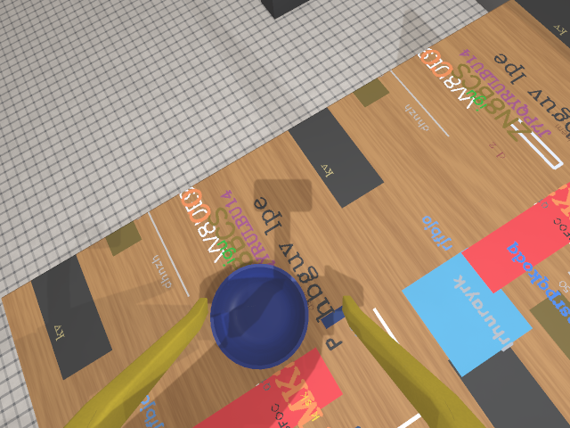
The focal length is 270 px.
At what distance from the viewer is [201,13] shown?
56.21 inches

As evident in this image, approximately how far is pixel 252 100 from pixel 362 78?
0.535 metres

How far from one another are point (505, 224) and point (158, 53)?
165.6 centimetres

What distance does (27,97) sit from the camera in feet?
4.525

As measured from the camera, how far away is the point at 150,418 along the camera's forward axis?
0.782 feet

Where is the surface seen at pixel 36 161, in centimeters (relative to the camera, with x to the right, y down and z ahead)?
(-119.5, -25.1, 128.3)

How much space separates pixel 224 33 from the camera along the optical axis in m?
1.385

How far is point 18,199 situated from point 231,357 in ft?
5.190

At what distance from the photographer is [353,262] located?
0.845ft

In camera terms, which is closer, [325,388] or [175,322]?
[325,388]

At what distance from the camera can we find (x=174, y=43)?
1.394m

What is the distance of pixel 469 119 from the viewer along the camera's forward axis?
28.4 cm

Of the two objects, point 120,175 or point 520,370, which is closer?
point 520,370

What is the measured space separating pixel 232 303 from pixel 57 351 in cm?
17.8

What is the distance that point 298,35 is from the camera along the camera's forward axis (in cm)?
134.8

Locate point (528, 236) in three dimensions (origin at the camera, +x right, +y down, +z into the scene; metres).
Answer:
(0.230, 0.021, 0.252)

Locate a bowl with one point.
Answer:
[259,316]

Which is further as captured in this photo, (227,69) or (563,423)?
(227,69)
